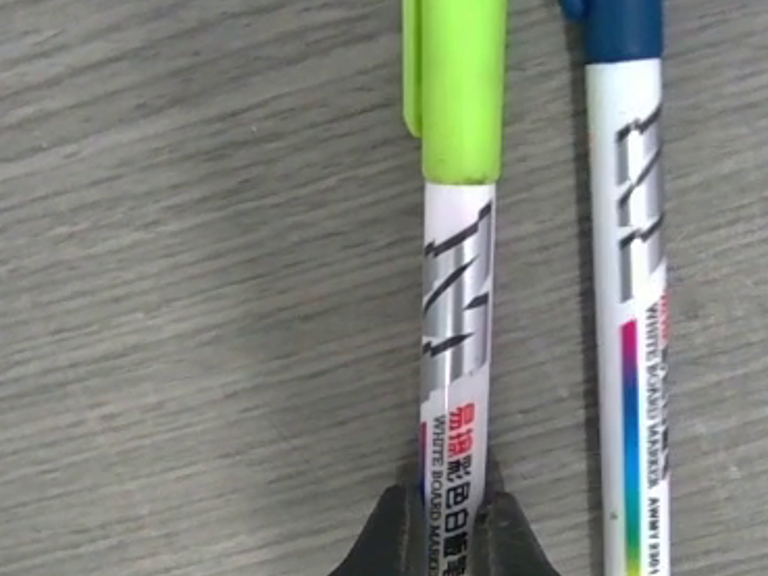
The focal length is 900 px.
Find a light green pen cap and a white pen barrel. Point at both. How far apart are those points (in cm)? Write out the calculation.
Light green pen cap: pixel (448, 9), depth ≈ 11.4 cm
White pen barrel: pixel (621, 82), depth ≈ 12.0 cm
Offset in the image plane ≈ 2.4 cm
Depth offset = 12.0 − 11.4 = 0.6 cm
Straight-line distance = √(offset in the image plane² + depth offset²) = √(2.4² + 0.6²) = 2.5 cm
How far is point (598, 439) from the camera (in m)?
0.15
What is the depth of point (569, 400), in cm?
14.4
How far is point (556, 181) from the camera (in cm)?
13.2
